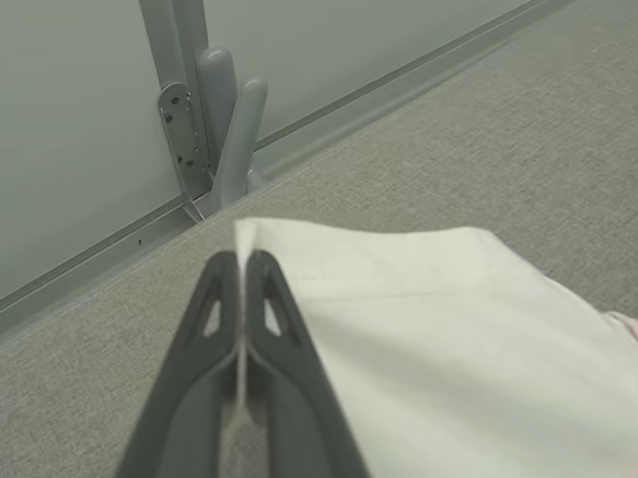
est. distance the surface at column 60, row 379 to the surface at column 623, row 111 = 34.0 centimeters
est. distance the surface at column 610, row 257 to the surface at column 615, row 159 = 7.3 centimeters
est. distance the surface at column 37, row 233 to the surface at column 93, row 309 = 25.2 centimeters
